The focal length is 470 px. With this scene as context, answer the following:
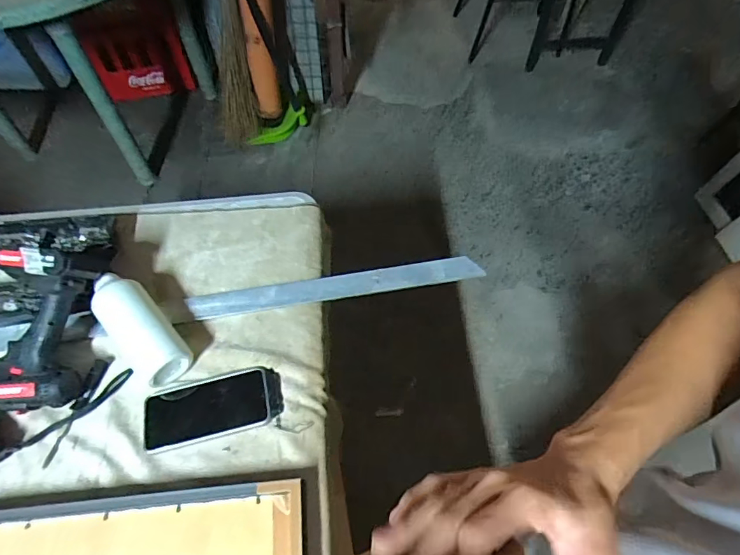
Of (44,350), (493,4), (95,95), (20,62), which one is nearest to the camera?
(44,350)

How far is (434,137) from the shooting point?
71.92 inches

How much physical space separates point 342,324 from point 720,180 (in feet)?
4.40

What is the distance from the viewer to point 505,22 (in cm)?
187.9

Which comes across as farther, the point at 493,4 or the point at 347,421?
the point at 493,4

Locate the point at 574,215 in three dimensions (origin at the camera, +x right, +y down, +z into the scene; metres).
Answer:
(0.717, -0.217, 1.636)

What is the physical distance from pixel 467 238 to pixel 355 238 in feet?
1.54

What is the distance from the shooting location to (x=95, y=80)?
1486 mm

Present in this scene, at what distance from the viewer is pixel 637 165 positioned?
1.72 meters

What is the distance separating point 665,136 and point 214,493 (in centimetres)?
198.1

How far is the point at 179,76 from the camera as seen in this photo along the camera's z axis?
2.06 meters

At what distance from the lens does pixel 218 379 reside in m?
0.62

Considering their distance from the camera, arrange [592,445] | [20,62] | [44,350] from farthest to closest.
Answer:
[20,62]
[44,350]
[592,445]

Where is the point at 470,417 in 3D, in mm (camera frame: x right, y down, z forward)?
(281, 393, 1307)

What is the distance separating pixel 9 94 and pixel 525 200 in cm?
224.0

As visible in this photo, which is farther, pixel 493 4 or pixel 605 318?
pixel 493 4

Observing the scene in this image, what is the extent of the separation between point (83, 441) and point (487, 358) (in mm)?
1053

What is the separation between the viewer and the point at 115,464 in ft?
1.87

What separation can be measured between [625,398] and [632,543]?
95mm

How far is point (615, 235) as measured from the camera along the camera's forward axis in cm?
158.7

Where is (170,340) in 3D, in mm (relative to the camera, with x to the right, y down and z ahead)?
(-250, 80, 587)

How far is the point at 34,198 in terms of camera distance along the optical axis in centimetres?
181.9

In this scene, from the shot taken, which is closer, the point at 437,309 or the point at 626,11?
the point at 437,309
